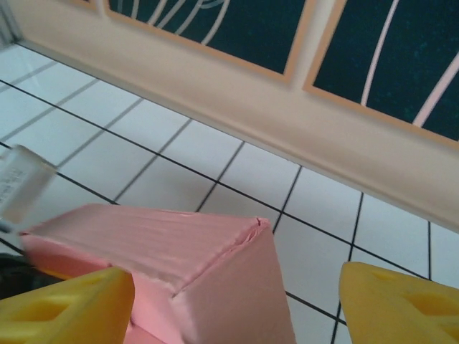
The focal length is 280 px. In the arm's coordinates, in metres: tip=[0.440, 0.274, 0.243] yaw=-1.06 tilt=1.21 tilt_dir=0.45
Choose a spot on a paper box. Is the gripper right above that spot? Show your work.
Paper box: at (204, 270)
Going straight down, the gripper lands at: (235, 279)
Error right in the image ≈ -0.011 m
Error up in the image ≈ -0.005 m (measured in the arm's xy plane; from this camera angle, the point appears above the landing spot)
Image right, in the arm's axes = (cos(yaw), sin(yaw)) = (cos(-1.06), sin(-1.06)) = (0.489, -0.872)
Image up, in the arm's axes = (-sin(yaw), cos(yaw)) = (0.872, 0.489)
Move = error right × image right + error up × image up = -0.011 × (0.489, -0.872) + (-0.005) × (0.872, 0.489) = (-0.010, 0.007) m
Goal = tip + move = (0.440, 0.274) + (-0.010, 0.007) = (0.430, 0.281) m
Distance to move = √((-0.010)² + 0.007²) = 0.012 m
Lined up (within 0.02 m)? 0.012 < 0.02, so yes
